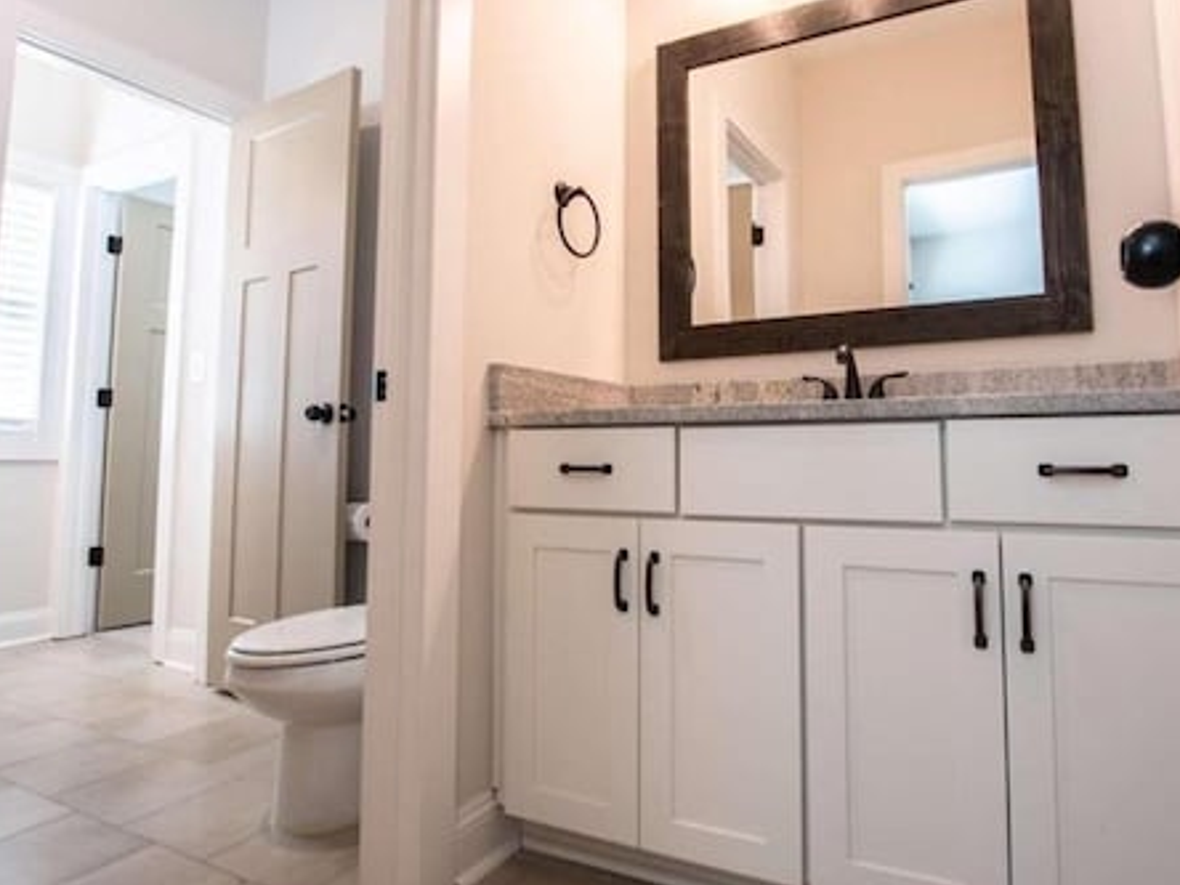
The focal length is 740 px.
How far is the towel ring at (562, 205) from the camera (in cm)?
187.2
